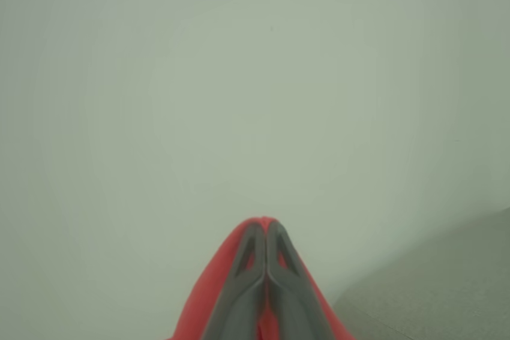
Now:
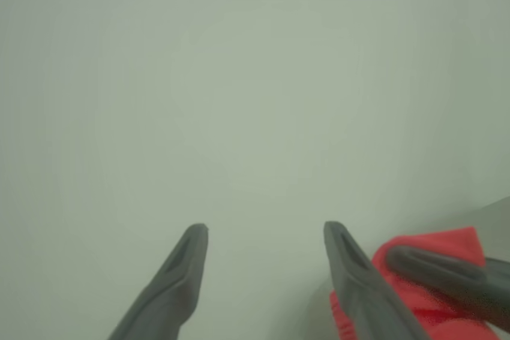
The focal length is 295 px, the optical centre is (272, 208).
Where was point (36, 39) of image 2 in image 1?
[67, 72]
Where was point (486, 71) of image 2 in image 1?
[500, 73]
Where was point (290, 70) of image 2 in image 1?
[303, 86]
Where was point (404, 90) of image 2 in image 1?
[416, 97]
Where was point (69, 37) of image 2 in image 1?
[97, 69]
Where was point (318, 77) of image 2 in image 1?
[330, 91]
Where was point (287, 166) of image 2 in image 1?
[303, 178]
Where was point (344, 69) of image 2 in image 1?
[355, 81]
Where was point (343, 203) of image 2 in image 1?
[360, 212]
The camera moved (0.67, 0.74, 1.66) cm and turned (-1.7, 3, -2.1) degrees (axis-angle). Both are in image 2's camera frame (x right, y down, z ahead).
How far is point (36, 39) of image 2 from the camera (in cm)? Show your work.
Same point in image 1: (67, 72)
Lens distortion: too large to triangulate
Estimated depth ≈ 39.3 cm
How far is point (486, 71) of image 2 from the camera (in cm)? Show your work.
Same point in image 1: (500, 73)
Lens distortion: too large to triangulate
Estimated depth ≈ 99.7 cm
